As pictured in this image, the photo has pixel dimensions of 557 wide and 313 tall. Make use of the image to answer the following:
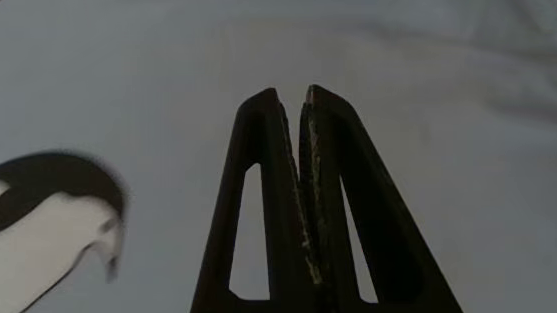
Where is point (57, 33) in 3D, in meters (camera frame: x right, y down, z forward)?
(-0.096, -0.053, 0.273)

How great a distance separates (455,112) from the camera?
239 mm

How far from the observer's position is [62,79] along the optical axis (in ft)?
0.88

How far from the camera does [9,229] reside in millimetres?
276

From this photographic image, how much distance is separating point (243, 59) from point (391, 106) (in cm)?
5.8

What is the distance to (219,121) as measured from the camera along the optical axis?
0.24 metres

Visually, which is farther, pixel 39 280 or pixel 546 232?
pixel 39 280

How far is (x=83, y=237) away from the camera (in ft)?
0.83

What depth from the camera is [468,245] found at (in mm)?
222

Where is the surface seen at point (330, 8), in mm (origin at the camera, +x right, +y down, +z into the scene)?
(20, -58, 252)

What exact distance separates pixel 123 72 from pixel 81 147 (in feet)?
0.12

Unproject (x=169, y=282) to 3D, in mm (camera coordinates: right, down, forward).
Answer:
(-40, 46, 234)

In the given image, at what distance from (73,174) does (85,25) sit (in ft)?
0.21

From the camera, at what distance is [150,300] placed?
237 millimetres

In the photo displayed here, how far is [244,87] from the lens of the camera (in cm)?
24.2

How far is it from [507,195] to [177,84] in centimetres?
12.7

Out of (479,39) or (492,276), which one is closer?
(492,276)

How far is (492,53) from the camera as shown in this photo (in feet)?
0.82

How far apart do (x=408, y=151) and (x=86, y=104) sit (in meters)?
0.13

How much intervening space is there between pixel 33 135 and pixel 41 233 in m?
0.04
